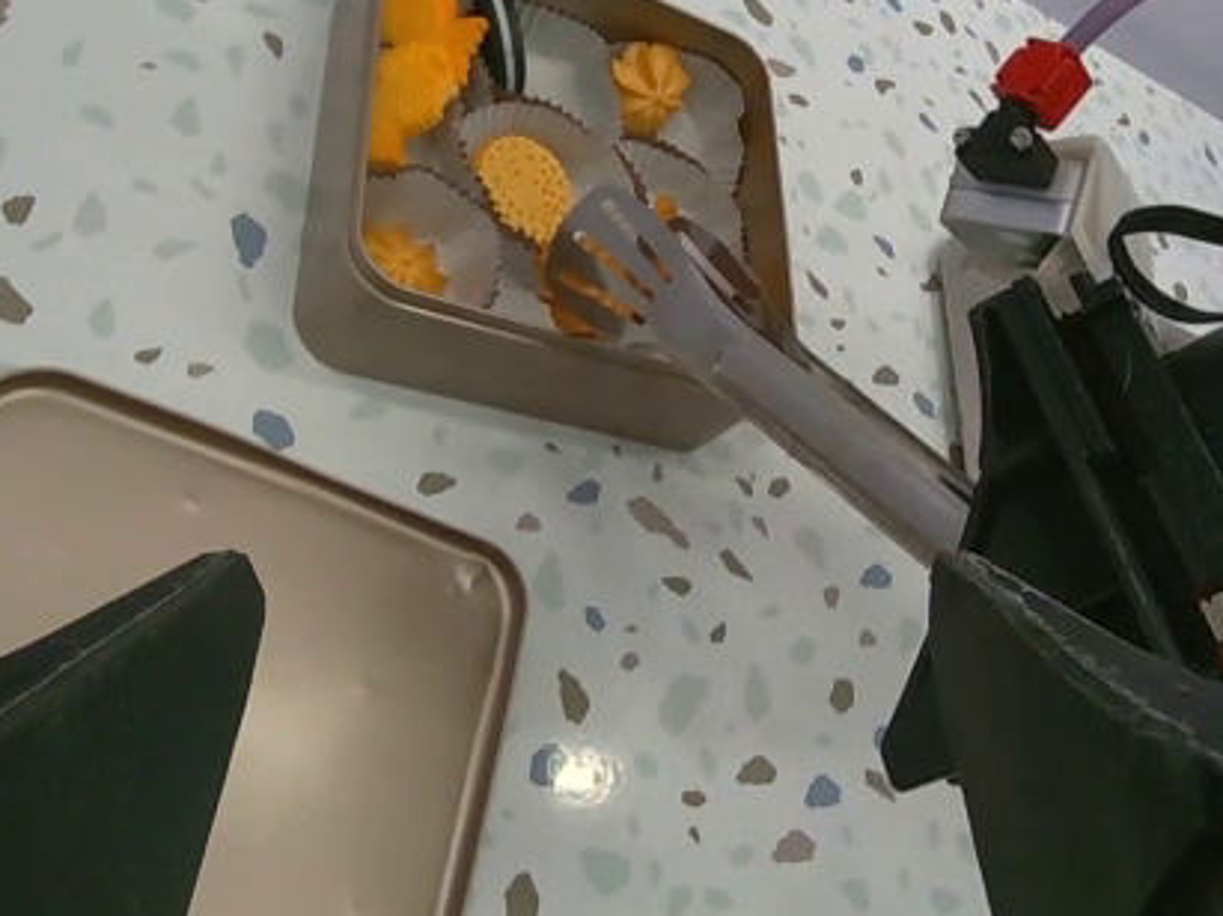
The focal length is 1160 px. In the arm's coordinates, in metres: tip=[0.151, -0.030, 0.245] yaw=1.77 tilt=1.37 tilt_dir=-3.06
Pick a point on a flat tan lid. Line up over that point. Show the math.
Flat tan lid: at (343, 658)
Going straight down, the gripper lands at: (180, 814)
Gap right in the image ≈ 0.041 m
Gap up in the image ≈ 0.051 m
Image right, in the arm's axes = (cos(yaw), sin(yaw)) = (cos(1.77), sin(1.77)) = (-0.198, 0.980)
Image up, in the arm's axes = (-sin(yaw), cos(yaw)) = (-0.980, -0.198)
Move = gap right * image right + gap up * image up = 0.041 * (-0.198, 0.980) + 0.051 * (-0.980, -0.198) = (-0.058, 0.030) m
Goal = tip + move = (0.151, -0.030) + (-0.058, 0.030) = (0.093, 0.000) m
Length of the move = sqrt((-0.058)^2 + 0.030^2) = 0.065 m
Already lined up (within 0.02 m)? 0.065 >= 0.02, so no
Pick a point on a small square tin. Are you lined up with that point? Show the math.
Small square tin: at (343, 272)
Going straight down, the gripper lands at: (180, 814)
Gap right in the image ≈ 0.011 m
Gap up in the image ≈ 0.161 m
Image right, in the arm's axes = (cos(yaw), sin(yaw)) = (cos(1.77), sin(1.77)) = (-0.198, 0.980)
Image up, in the arm's axes = (-sin(yaw), cos(yaw)) = (-0.980, -0.198)
Move = gap right * image right + gap up * image up = 0.011 * (-0.198, 0.980) + 0.161 * (-0.980, -0.198) = (-0.160, -0.021) m
Goal = tip + move = (0.151, -0.030) + (-0.160, -0.021) = (-0.009, -0.051) m
Length of the move = sqrt((-0.160)^2 + (-0.021)^2) = 0.161 m
Lined up (within 0.02 m)? 0.161 >= 0.02, so no
